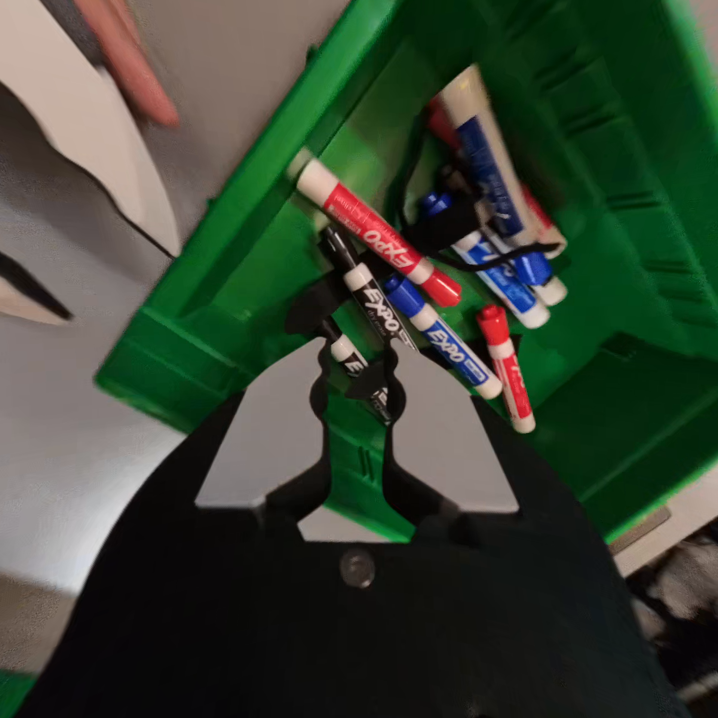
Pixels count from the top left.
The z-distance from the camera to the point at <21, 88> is 80 millimetres.
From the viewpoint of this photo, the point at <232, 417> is 85 millimetres away.
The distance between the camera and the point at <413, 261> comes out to 184 millimetres.
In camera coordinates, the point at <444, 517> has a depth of 64 millimetres.
